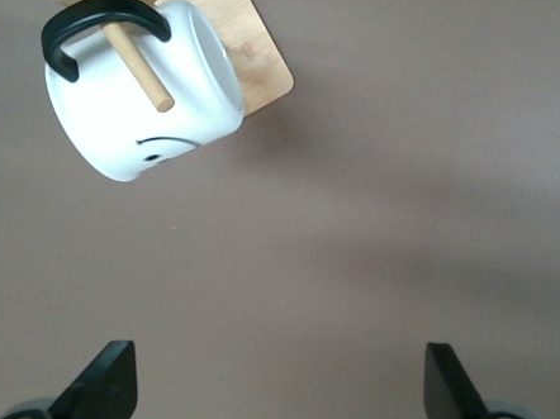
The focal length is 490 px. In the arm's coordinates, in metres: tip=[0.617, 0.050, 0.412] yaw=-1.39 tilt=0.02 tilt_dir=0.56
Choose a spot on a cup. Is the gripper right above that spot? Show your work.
Cup: at (114, 127)
Spot straight below the gripper: (306, 212)
Offset right in the image ≈ -0.100 m
Offset up in the image ≈ 0.087 m
Image right, in the arm's axes = (cos(yaw), sin(yaw)) = (cos(-1.39), sin(-1.39)) = (0.180, -0.984)
Image up, in the arm's axes = (-sin(yaw), cos(yaw)) = (0.984, 0.180)
Move = offset right * image right + offset up * image up = -0.100 * (0.180, -0.984) + 0.087 * (0.984, 0.180) = (0.068, 0.114) m
Target = tip + move = (0.617, 0.050) + (0.068, 0.114) = (0.685, 0.164) m
Length of the move = sqrt(0.068^2 + 0.114^2) = 0.133 m
Lined up (within 0.02 m)? 0.133 >= 0.02, so no
